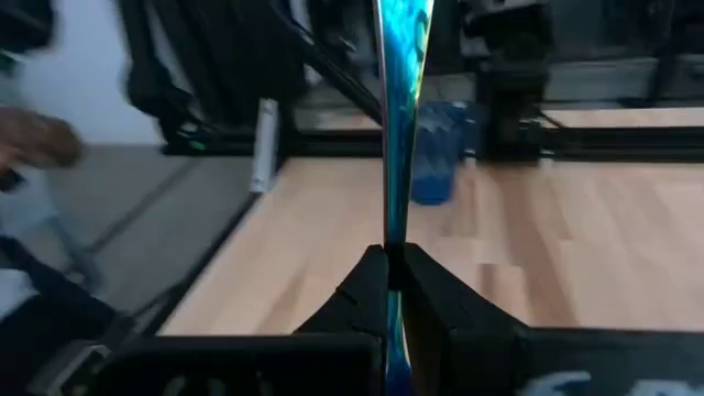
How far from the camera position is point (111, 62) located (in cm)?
204.8

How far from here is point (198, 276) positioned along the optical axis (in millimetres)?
425

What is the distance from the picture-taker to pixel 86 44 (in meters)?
2.00

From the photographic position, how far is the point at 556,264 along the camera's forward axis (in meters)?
0.38

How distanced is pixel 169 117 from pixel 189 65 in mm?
114

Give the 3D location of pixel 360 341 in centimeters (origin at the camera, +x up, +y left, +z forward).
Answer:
(-1.4, 0.0, 3.5)

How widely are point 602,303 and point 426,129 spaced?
0.26 m

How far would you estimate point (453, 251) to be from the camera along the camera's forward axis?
1.354ft

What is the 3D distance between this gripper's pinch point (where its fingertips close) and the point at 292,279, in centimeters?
31.7

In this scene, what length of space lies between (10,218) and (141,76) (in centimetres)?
37.8

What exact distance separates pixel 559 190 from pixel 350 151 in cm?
32.5

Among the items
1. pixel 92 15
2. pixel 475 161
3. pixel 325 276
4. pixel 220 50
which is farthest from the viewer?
pixel 92 15

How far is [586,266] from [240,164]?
0.55 m

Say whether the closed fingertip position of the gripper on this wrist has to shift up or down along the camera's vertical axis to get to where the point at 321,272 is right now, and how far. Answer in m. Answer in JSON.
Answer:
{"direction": "down", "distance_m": 0.065}

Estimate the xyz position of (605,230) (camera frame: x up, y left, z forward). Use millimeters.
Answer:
(-36, -285, 409)

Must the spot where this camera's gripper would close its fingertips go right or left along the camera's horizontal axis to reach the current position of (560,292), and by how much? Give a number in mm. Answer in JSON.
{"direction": "right", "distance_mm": 188}

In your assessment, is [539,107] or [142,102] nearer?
[539,107]

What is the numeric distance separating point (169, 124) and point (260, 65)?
0.26 meters

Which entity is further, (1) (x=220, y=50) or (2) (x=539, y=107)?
(1) (x=220, y=50)

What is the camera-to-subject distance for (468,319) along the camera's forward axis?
0.06 metres

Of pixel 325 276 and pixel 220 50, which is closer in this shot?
pixel 325 276

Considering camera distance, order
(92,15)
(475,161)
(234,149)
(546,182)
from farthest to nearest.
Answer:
1. (92,15)
2. (234,149)
3. (475,161)
4. (546,182)

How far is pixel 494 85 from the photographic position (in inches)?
19.27

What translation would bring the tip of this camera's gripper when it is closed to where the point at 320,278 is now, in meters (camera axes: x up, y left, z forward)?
(-0.071, 0.054, 0.293)

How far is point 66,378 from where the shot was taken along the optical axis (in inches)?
11.01

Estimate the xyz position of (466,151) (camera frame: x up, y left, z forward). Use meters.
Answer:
(0.075, -0.167, 0.554)

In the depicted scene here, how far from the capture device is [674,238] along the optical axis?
0.39 metres
